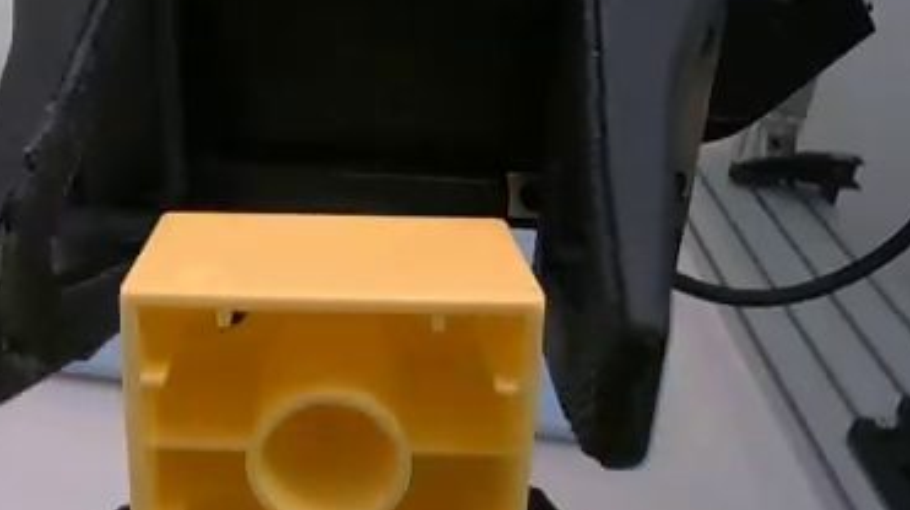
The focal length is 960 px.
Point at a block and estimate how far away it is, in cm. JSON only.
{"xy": [332, 373], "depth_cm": 7.8}
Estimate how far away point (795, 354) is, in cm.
65.2
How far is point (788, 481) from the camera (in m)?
0.553
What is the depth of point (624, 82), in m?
0.096
